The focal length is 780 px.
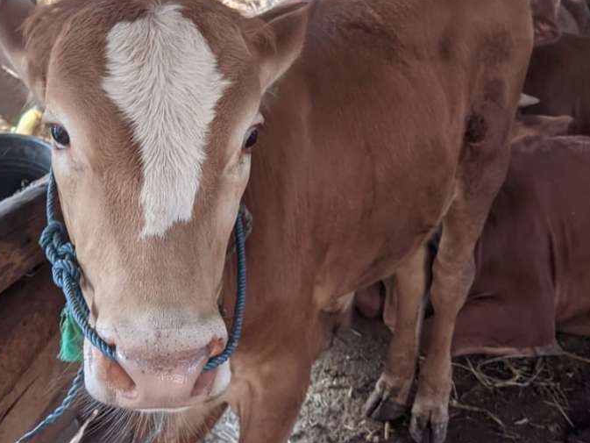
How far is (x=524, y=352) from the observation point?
3.64m

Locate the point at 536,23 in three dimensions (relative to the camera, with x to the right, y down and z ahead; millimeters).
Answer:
(1400, -1154, 4669)

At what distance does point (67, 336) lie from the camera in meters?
1.67

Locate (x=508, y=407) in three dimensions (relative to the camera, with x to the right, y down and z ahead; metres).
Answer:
(0.94, 0.82, 3.52)

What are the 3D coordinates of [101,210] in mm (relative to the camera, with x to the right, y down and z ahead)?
(-349, -21, 1393)

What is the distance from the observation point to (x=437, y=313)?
3420mm

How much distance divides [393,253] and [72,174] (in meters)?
1.50

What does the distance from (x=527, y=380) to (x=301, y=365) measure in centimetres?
182

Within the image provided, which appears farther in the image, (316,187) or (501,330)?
(501,330)

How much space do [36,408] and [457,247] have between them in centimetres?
191

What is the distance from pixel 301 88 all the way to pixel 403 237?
30.2 inches

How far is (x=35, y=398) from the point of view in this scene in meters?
2.01

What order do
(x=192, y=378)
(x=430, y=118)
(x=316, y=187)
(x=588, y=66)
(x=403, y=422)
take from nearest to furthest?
(x=192, y=378), (x=316, y=187), (x=430, y=118), (x=403, y=422), (x=588, y=66)

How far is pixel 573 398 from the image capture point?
11.8 feet

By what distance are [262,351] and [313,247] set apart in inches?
13.1

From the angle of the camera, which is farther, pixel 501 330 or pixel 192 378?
pixel 501 330

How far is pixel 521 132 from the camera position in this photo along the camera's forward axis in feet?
14.4

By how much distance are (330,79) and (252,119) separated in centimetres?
83

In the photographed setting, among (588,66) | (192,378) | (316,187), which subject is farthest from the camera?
(588,66)

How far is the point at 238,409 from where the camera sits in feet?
7.44

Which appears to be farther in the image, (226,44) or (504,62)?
(504,62)

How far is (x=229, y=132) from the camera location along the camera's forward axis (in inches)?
57.2

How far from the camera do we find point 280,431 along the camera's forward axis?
2.24m
